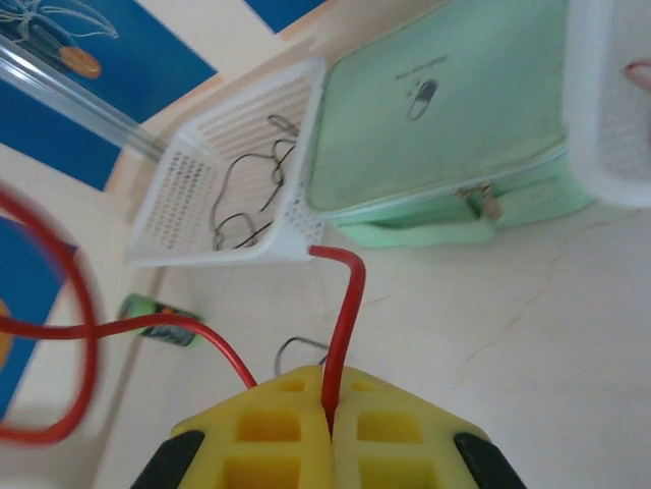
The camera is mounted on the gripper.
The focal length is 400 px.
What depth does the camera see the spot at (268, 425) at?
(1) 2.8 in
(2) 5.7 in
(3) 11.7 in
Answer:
1
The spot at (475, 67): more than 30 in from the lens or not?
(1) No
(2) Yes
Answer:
1
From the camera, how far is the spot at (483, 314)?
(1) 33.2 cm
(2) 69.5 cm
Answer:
1
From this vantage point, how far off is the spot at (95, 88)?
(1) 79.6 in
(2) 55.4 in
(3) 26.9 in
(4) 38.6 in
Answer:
3
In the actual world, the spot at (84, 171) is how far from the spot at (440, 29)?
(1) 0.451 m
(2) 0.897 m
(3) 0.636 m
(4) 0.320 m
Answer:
3
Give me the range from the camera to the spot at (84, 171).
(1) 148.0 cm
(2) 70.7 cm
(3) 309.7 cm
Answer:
2
